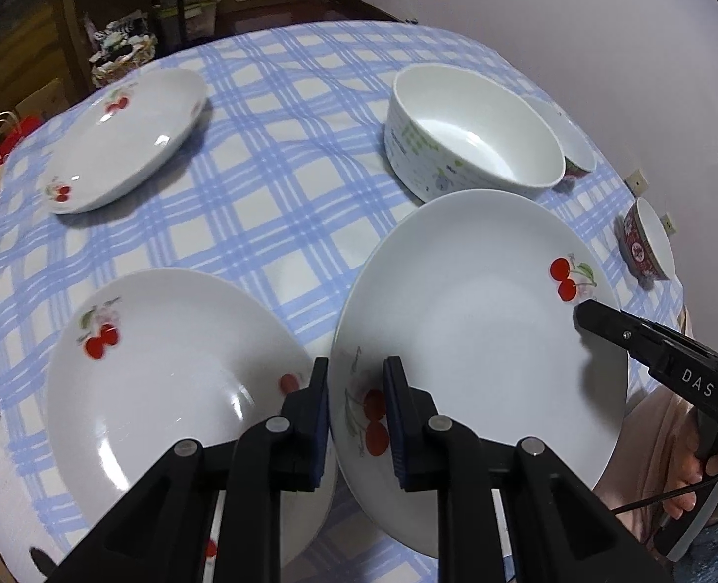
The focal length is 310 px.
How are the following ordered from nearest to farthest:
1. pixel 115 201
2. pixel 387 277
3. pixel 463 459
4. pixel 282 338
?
1. pixel 463 459
2. pixel 387 277
3. pixel 282 338
4. pixel 115 201

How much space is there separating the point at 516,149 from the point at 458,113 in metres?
0.066

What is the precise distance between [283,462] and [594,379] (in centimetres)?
18.2

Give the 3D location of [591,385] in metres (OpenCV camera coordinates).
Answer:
(0.144, 0.059, 0.142)

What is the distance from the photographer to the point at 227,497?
0.049m

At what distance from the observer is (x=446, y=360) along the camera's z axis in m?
0.141

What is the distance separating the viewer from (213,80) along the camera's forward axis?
0.772 feet

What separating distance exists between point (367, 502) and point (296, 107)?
11.48 inches

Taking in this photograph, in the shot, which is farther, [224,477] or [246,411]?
[246,411]

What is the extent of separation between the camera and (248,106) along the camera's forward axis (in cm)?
23.0

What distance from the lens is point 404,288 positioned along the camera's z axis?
0.130 m

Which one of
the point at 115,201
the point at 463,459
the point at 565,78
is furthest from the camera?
the point at 565,78

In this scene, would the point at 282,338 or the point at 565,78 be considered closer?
the point at 282,338

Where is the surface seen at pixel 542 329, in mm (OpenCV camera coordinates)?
(108, 23, 157)

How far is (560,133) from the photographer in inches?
10.79

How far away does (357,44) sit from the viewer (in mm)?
303

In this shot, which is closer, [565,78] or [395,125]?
[395,125]

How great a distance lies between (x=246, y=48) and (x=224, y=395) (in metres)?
0.376

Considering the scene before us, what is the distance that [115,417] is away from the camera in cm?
13.3

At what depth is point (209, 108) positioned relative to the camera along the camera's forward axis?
22.1cm

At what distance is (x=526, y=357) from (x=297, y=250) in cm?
15.6

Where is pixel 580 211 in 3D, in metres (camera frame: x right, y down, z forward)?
(0.253, -0.091, 0.274)

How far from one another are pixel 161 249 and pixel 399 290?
162 mm
